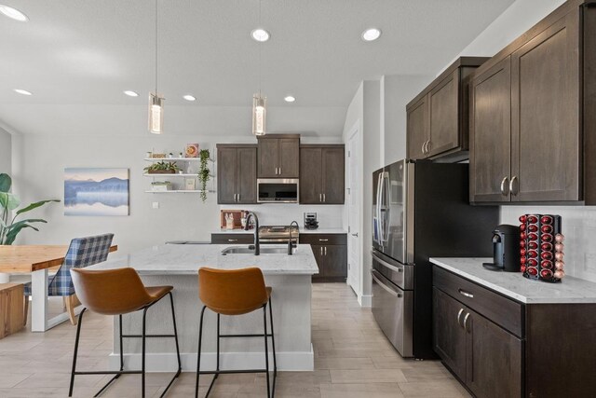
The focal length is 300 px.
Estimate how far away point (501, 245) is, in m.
2.018
